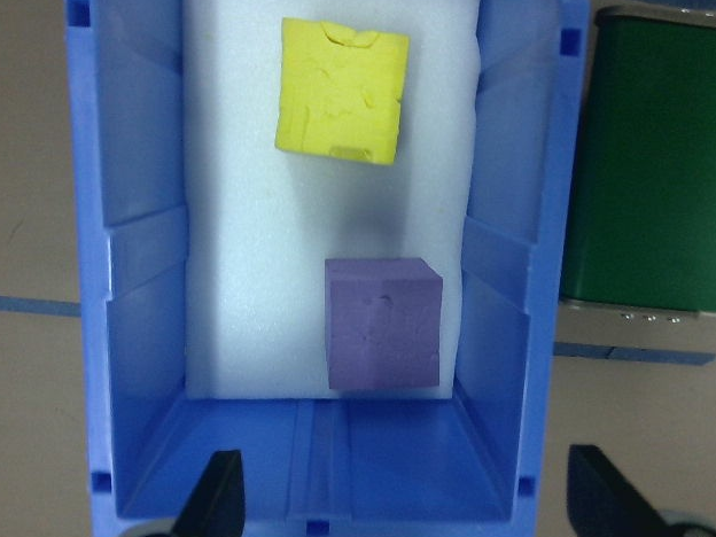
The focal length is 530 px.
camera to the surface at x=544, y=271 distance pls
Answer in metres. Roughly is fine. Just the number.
0.23
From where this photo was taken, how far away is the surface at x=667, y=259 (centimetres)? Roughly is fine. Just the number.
29
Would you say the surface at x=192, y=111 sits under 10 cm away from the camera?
no
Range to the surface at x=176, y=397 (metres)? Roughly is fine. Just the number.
0.32
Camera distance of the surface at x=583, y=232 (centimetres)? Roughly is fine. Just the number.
29
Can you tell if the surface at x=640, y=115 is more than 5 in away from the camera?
yes
